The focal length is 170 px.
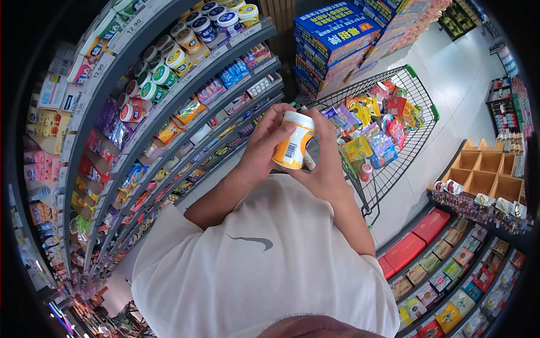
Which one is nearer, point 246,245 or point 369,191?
point 246,245

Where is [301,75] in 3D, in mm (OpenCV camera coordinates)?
(171, -583, 893)

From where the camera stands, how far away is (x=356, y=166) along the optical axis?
0.802 meters

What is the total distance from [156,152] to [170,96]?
352mm

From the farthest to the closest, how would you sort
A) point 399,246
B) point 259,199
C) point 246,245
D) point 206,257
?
point 399,246 → point 259,199 → point 246,245 → point 206,257

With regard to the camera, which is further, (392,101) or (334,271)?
(392,101)

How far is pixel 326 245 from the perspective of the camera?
0.811 feet

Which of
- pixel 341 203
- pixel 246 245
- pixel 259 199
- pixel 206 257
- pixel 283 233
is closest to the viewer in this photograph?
pixel 206 257

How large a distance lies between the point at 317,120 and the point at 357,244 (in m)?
0.273

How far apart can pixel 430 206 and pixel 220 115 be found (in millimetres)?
1949

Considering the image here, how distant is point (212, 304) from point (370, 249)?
1.166 feet

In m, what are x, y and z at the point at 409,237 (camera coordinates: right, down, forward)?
(1.196, 0.548, 1.096)

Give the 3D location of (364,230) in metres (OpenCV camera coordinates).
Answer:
(0.202, 0.123, 0.331)

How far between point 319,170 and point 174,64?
1.378 feet

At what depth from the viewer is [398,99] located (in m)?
0.676

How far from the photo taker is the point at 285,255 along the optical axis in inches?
8.46

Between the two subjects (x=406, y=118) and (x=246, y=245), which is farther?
(x=406, y=118)

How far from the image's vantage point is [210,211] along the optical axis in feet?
1.089

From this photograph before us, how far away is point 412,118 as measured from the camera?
2.234 ft

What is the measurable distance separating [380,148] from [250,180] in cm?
70.4

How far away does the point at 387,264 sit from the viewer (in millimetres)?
1045

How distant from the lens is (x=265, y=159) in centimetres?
27.3

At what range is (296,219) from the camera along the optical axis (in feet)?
0.960
